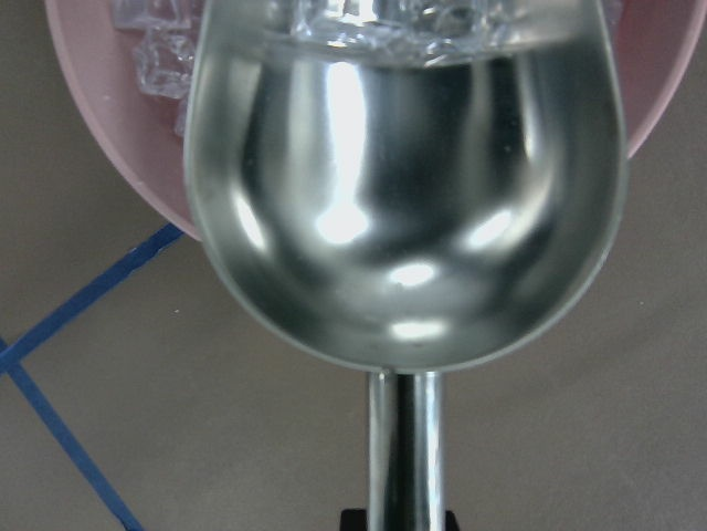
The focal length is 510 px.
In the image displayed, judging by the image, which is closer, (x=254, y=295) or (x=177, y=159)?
(x=254, y=295)

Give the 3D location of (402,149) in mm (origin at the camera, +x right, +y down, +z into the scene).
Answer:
(11, -27, 123)

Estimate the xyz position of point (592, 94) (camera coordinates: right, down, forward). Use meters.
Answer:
(0.058, -0.042, 0.125)

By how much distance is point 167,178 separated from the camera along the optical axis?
180 millimetres

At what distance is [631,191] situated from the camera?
24.0 cm

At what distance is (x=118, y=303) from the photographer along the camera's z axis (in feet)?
0.894

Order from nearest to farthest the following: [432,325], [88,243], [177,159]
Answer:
[432,325] < [177,159] < [88,243]

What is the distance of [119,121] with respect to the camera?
0.589 ft

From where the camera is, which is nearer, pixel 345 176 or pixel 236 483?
pixel 345 176

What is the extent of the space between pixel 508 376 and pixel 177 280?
17.7 cm

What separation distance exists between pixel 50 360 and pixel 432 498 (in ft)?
0.840

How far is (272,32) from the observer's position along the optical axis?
4.99 inches

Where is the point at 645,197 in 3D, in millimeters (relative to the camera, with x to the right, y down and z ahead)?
(137, -31, 240)

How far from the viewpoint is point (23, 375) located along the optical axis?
0.283 metres

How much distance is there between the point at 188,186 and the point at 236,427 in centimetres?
18.9

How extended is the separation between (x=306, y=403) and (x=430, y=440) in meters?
0.177

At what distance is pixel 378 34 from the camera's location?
0.128 metres

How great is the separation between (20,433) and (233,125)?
0.263m

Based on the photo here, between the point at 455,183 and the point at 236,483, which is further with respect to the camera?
the point at 236,483

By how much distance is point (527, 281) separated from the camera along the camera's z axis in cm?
12.0

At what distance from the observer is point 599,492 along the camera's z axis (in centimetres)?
25.8

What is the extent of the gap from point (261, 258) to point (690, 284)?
0.723ft

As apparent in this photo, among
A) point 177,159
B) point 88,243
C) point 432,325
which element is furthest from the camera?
point 88,243
